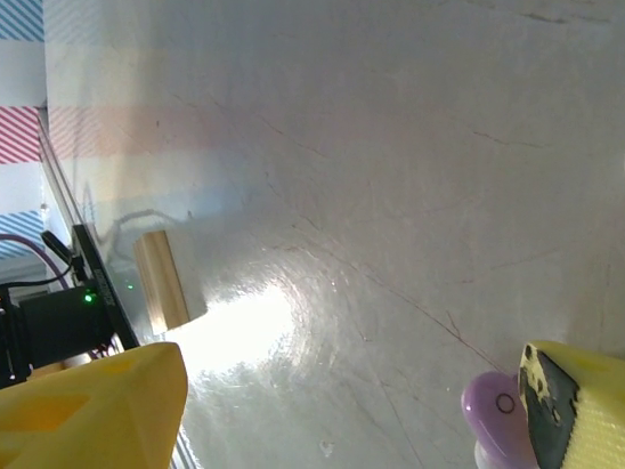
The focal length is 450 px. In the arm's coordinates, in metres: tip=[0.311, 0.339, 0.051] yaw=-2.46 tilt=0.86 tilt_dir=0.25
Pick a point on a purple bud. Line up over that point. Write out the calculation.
Purple bud: pixel (495, 413)
Where the gripper would land: (457, 313)
Error right in the image ~ 0.018 m
Error up in the image ~ -0.014 m
Image right, in the arm's axes = (cos(yaw), sin(yaw)) = (cos(-2.46), sin(-2.46)) = (-0.777, -0.630)
Image up, in the arm's axes = (-sin(yaw), cos(yaw)) = (0.630, -0.777)
Move = error right * image right + error up * image up = 0.018 * (-0.777, -0.630) + (-0.014) * (0.630, -0.777) = (-0.023, 0.000) m
Target = tip + move = (0.311, 0.339) + (-0.023, 0.000) = (0.288, 0.339) m
Distance to move = sqrt((-0.023)**2 + 0.000**2) = 0.023 m
Lined up already (within 0.02 m)? 0.023 >= 0.02, so no
